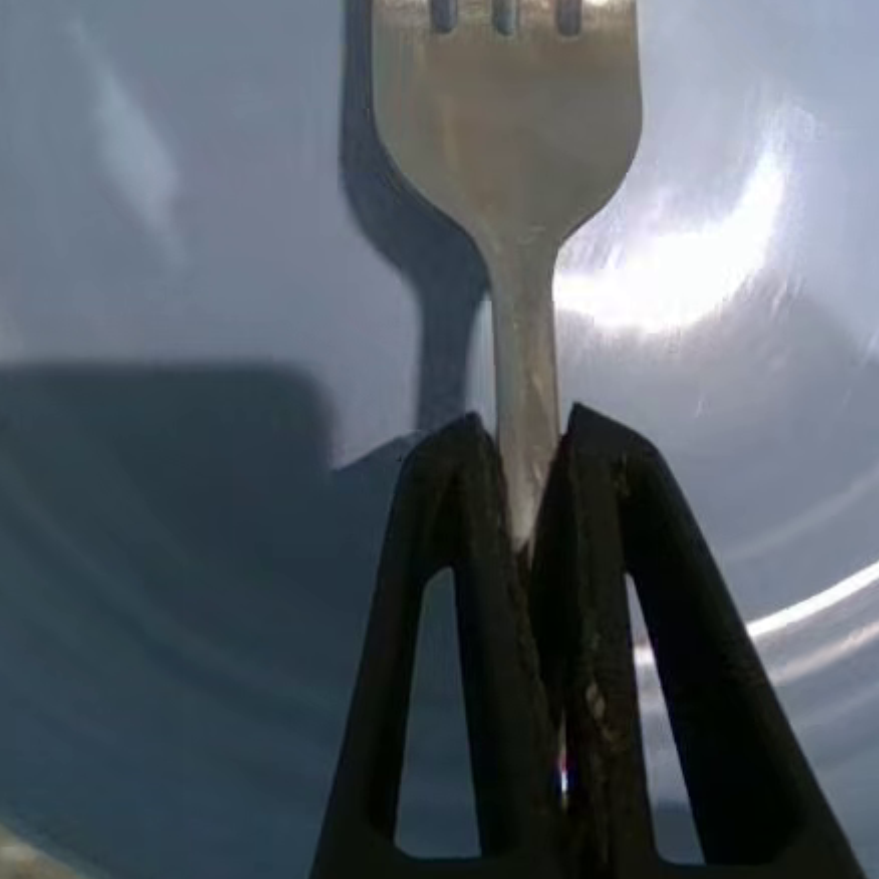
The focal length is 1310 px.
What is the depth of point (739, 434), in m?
0.15
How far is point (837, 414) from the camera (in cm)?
14.7
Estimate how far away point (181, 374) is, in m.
0.15
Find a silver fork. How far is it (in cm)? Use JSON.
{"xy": [504, 5], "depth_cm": 13.2}
